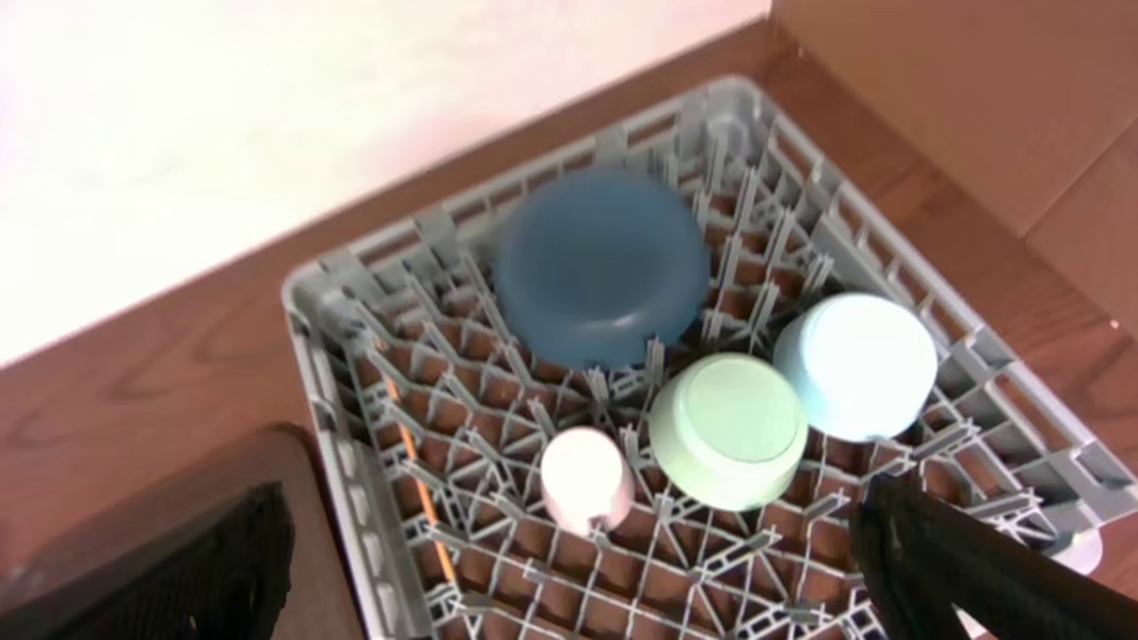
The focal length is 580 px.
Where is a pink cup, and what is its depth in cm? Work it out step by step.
Position in the image: (587, 477)
Opposite edges: (569, 428), (598, 523)
Span in pixels = √((598 − 569)² + (523 − 428)²) = 99 px
True span ≈ 6.9 cm
Depth = focal length × true span / span in pixels = 580 × 6.9 / 99 = 40.4 cm
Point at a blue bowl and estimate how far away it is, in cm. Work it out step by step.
Position in the image: (601, 269)
Opposite edges: (495, 269), (708, 269)
Span in pixels = 708 − 495 = 213 px
True span ≈ 18.5 cm
Depth = focal length × true span / span in pixels = 580 × 18.5 / 213 = 50.4 cm
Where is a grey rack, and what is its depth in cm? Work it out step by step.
Position in the image: (701, 571)
Opposite edges: (347, 557), (952, 290)
Span in pixels = √((952 − 347)² + (557 − 290)²) = 661 px
True span ≈ 48.7 cm
Depth = focal length × true span / span in pixels = 580 × 48.7 / 661 = 42.7 cm
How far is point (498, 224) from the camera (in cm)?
58.2
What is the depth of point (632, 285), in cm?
47.5
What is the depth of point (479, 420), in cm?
53.7
